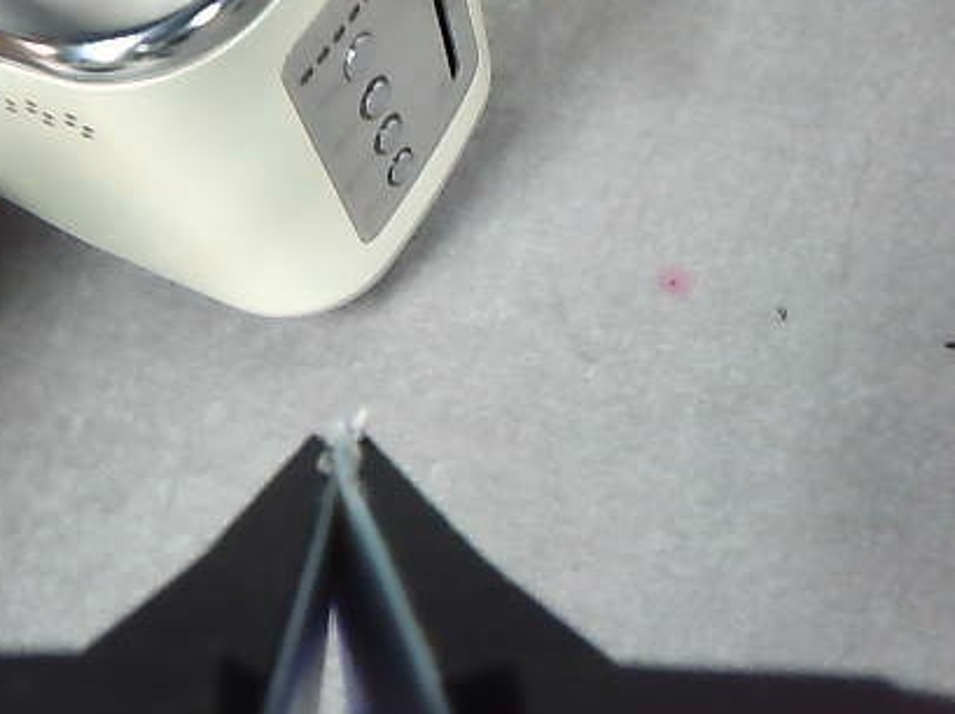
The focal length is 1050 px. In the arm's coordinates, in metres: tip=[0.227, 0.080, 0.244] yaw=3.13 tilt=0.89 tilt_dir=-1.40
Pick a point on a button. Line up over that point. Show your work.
Button: at (377, 96)
Going straight down, the gripper lands at: (508, 682)
Error right in the picture ≈ -0.021 m
Error up in the picture ≈ 0.153 m
Picture right, in the arm's axes = (cos(yaw), sin(yaw)) = (cos(3.13), sin(3.13)) = (-1.000, 0.012)
Picture up, in the arm's axes = (-sin(yaw), cos(yaw)) = (-0.012, -1.000)
Move = error right × picture right + error up × picture up = -0.021 × (-1.000, 0.012) + 0.153 × (-0.012, -1.000) = (0.019, -0.153) m
Goal = tip + move = (0.227, 0.080) + (0.019, -0.153) = (0.246, -0.073) m
Length of the move = √(0.019² + (-0.153)²) = 0.154 m
Lined up already (within 0.02 m)? 0.154 ≥ 0.02, so no
